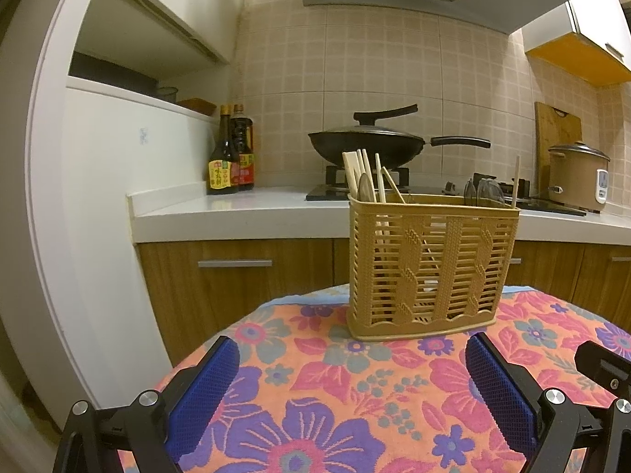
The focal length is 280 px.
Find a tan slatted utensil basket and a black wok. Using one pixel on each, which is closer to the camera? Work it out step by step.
Tan slatted utensil basket: pixel (428, 260), depth ≈ 26.8 cm
Black wok: pixel (395, 146), depth ≈ 62.5 cm
Comparison: 26.8 < 62.5
Answer: tan slatted utensil basket
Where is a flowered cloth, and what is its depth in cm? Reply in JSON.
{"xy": [336, 441], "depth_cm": 17.2}
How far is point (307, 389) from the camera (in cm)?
22.2
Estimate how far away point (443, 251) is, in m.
0.266
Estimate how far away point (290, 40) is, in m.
0.814
